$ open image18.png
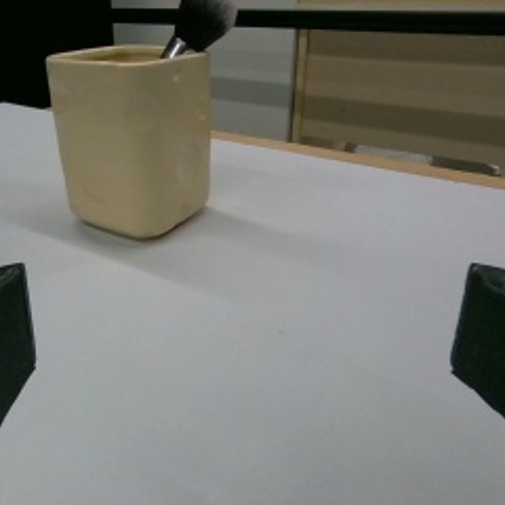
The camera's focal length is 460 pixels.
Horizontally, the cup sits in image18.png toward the left.
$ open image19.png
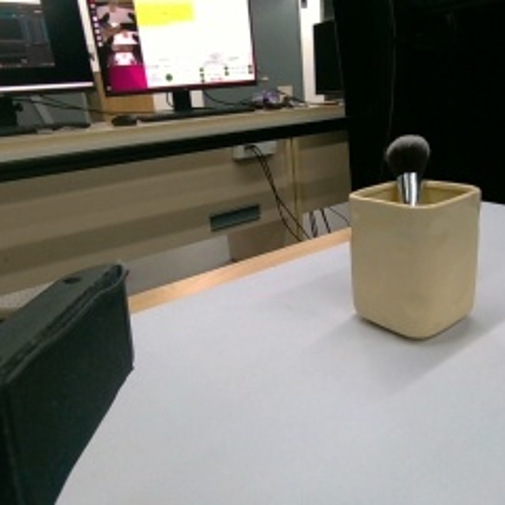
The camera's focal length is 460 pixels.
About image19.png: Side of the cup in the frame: right.
